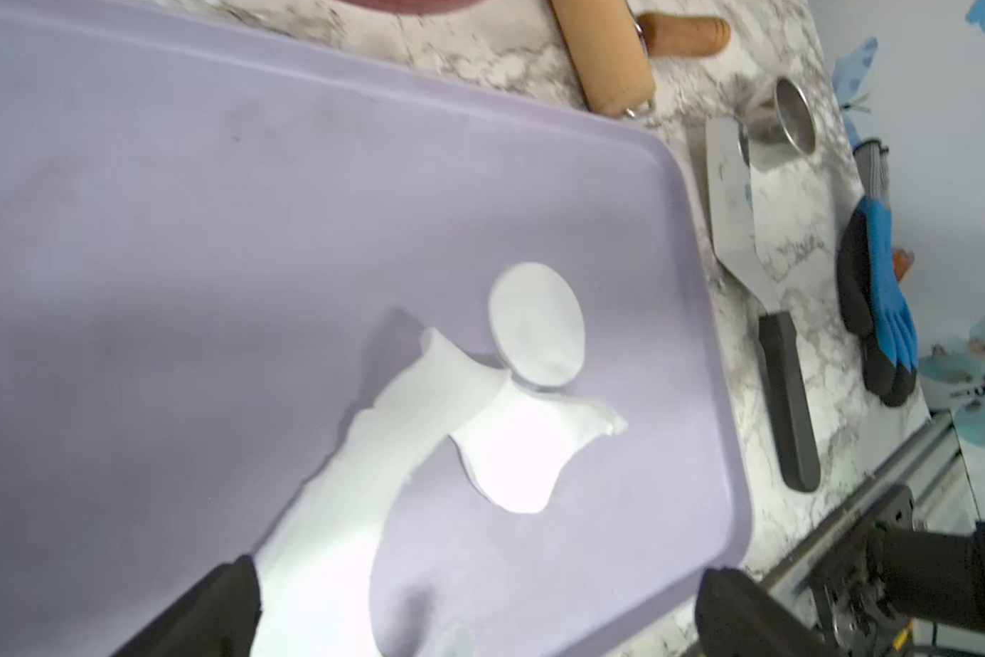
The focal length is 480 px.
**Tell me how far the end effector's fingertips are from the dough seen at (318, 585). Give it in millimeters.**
107 millimetres

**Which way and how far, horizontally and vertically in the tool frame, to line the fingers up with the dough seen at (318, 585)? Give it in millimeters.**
58 millimetres to the left and 73 millimetres down

